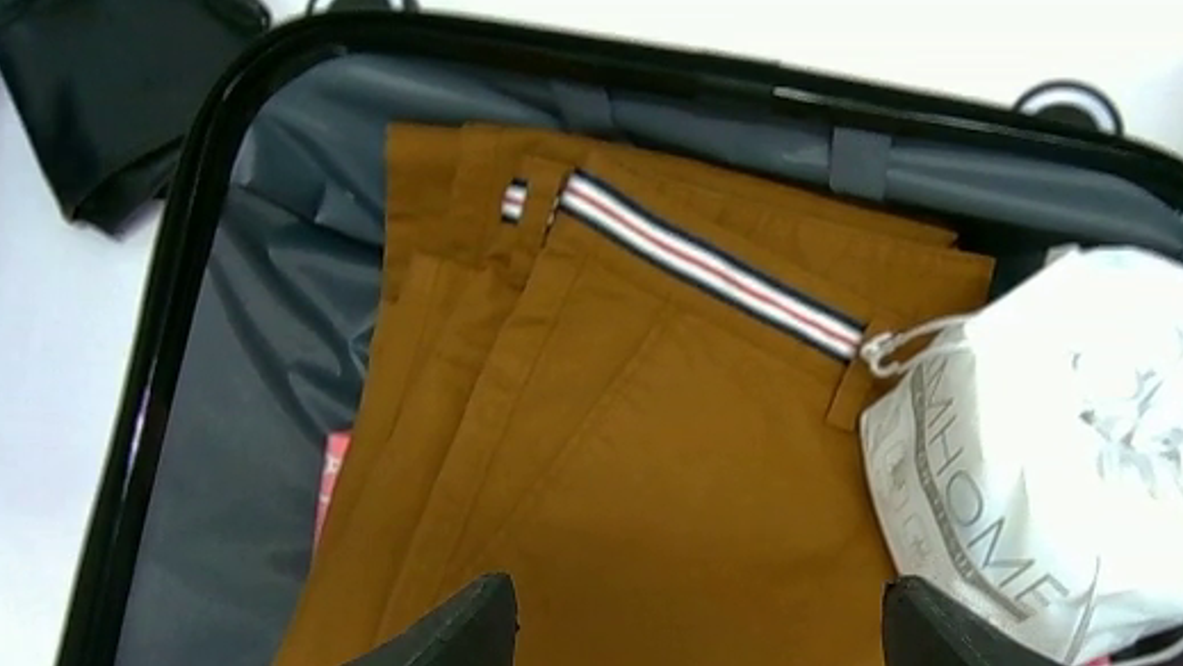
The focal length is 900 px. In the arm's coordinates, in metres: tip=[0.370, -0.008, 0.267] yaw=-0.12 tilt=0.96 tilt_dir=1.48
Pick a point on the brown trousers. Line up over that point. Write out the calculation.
Brown trousers: pixel (618, 393)
Spot straight below the gripper: (720, 573)
Error right in the picture ≈ -0.041 m
Error up in the picture ≈ 0.072 m
Picture right, in the arm's axes = (cos(yaw), sin(yaw)) = (cos(-0.12), sin(-0.12)) = (0.993, -0.120)
Picture up, in the arm's axes = (-sin(yaw), cos(yaw)) = (0.120, 0.993)
Move = error right · picture right + error up · picture up = -0.041 · (0.993, -0.120) + 0.072 · (0.120, 0.993) = (-0.032, 0.076) m
Goal = tip + move = (0.370, -0.008) + (-0.032, 0.076) = (0.338, 0.068) m
Length of the move = √((-0.032)² + 0.076²) = 0.082 m
Lined up before moving (within 0.02 m)? 0.082 ≥ 0.02, so no
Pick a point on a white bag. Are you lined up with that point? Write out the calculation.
White bag: pixel (1079, 457)
Spot straight below the gripper: (720, 573)
Error right in the picture ≈ 0.111 m
Error up in the picture ≈ 0.035 m
Picture right, in the arm's axes = (cos(yaw), sin(yaw)) = (cos(-0.12), sin(-0.12)) = (0.993, -0.120)
Picture up, in the arm's axes = (-sin(yaw), cos(yaw)) = (0.120, 0.993)
Move = error right · picture right + error up · picture up = 0.111 · (0.993, -0.120) + 0.035 · (0.120, 0.993) = (0.114, 0.021) m
Goal = tip + move = (0.370, -0.008) + (0.114, 0.021) = (0.484, 0.013) m
Length of the move = √(0.114² + 0.021²) = 0.116 m
Lined up (within 0.02 m)? 0.116 ≥ 0.02, so no
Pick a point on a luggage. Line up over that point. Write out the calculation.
Luggage: pixel (249, 361)
Spot straight below the gripper: (720, 573)
Error right in the picture ≈ -0.196 m
Error up in the picture ≈ 0.087 m
Picture right, in the arm's axes = (cos(yaw), sin(yaw)) = (cos(-0.12), sin(-0.12)) = (0.993, -0.120)
Picture up, in the arm's axes = (-sin(yaw), cos(yaw)) = (0.120, 0.993)
Move = error right · picture right + error up · picture up = -0.196 · (0.993, -0.120) + 0.087 · (0.120, 0.993) = (-0.184, 0.110) m
Goal = tip + move = (0.370, -0.008) + (-0.184, 0.110) = (0.186, 0.102) m
Length of the move = √((-0.184)² + 0.110²) = 0.214 m
Lined up before moving (within 0.02 m)? 0.214 ≥ 0.02, so no
